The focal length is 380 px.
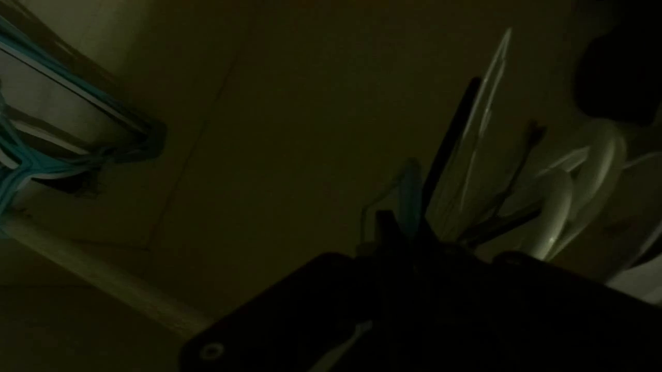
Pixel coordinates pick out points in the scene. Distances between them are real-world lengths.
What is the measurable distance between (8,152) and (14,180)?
3.6 centimetres

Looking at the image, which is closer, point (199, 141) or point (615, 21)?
point (615, 21)

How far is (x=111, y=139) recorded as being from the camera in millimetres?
622

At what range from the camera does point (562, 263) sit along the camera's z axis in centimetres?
65.1

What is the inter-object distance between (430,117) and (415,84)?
78 millimetres

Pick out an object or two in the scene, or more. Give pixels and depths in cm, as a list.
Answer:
- rail [106, 275]: 41.3 cm

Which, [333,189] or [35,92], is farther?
[333,189]

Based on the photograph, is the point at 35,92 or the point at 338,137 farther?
the point at 338,137

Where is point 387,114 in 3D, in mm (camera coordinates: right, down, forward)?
(110, -151, 781)

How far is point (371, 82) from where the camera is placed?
80.4cm

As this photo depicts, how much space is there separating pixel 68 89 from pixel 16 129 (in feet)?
0.320

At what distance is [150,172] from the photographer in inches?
30.82

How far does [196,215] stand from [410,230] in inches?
30.31

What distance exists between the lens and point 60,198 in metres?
0.617

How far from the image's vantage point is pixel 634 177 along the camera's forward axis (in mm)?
601

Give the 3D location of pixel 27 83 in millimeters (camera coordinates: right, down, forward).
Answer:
(-384, -132, 477)

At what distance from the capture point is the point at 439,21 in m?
0.796

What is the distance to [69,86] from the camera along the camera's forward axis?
50.2cm
